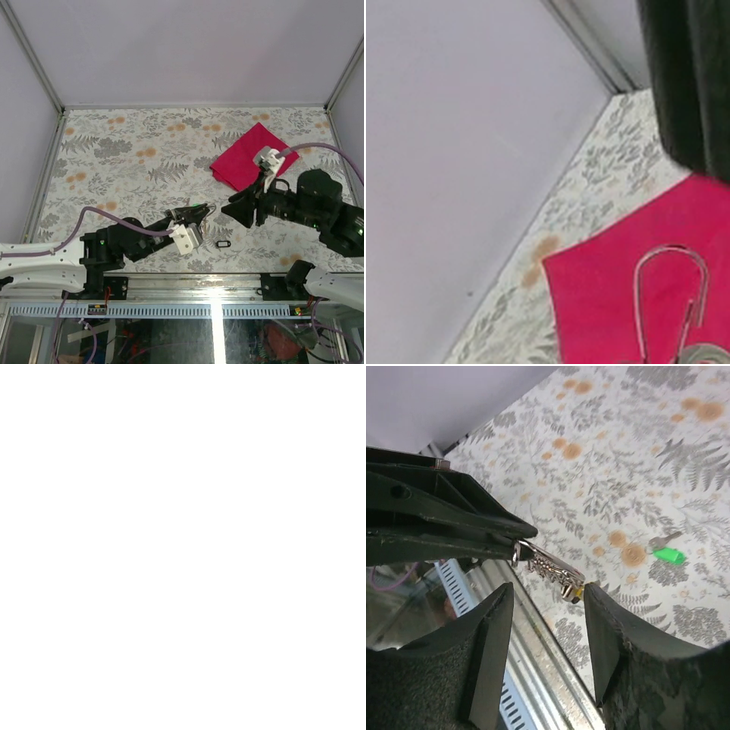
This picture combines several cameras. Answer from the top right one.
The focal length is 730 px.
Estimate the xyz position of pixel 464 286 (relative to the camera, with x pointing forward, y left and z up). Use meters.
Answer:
(0.876, 0.096, -0.123)

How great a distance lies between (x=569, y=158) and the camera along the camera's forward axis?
97.5cm

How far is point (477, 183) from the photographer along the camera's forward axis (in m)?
0.90

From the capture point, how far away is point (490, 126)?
3.002 ft

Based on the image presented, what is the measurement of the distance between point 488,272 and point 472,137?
0.16m

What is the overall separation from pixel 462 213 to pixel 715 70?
2.538 feet

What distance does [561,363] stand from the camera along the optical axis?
0.68 meters

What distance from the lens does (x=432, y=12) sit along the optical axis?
0.88 m

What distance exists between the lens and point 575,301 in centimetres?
70.2

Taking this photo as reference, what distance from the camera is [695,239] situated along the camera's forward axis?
0.65 m

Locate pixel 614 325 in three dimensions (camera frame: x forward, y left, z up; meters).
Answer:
(0.634, -0.058, -0.126)

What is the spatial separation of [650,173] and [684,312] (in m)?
0.25

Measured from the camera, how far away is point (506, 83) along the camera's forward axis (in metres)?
0.93

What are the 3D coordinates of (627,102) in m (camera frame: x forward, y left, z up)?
(0.963, -0.104, 0.102)

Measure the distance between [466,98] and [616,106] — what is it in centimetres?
19.8

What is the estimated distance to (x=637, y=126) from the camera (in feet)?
2.96
